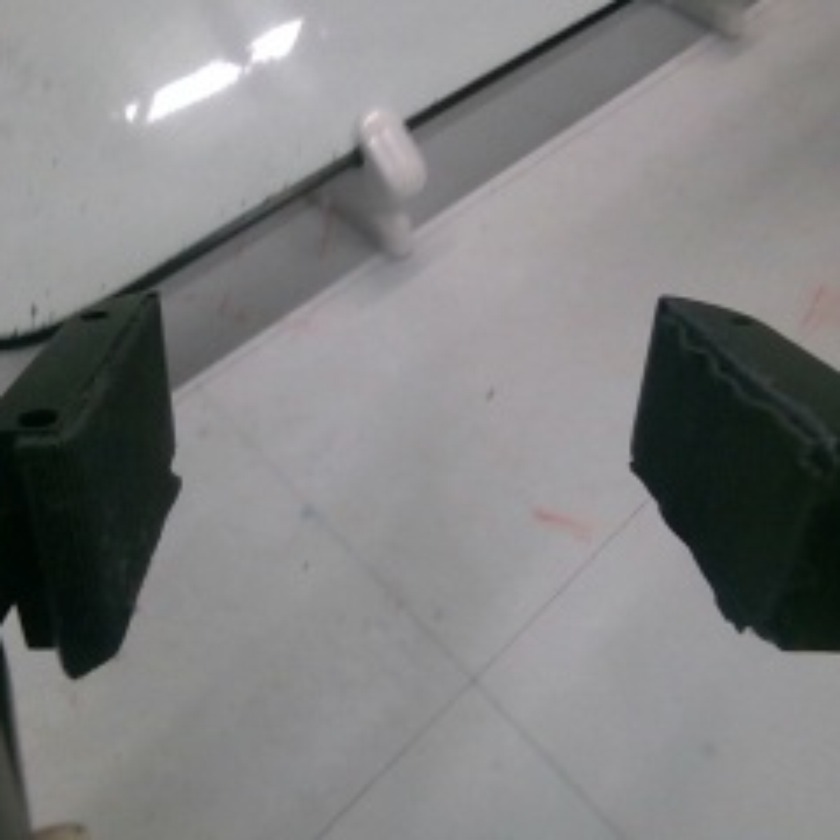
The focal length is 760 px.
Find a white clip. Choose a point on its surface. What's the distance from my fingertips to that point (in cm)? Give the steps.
Where the fingertips would meet: at (394, 387), depth ≈ 10.8 cm
White clip: at (393, 166), depth ≈ 18.5 cm
Ahead = object depth - fingertip depth = 18.5 - 10.8 = 7.7 cm
Right of the fingertips ≈ 0.3 cm
Down from the fingertips ≈ -5.7 cm
Total distance = sqrt(ahead^2 + right^2 + down^2) = sqrt(7.7^2 + 0.3^2 + (-5.7)^2) = 9.6 cm
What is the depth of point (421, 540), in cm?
16.8
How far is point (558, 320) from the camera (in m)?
0.203
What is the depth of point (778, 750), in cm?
15.0
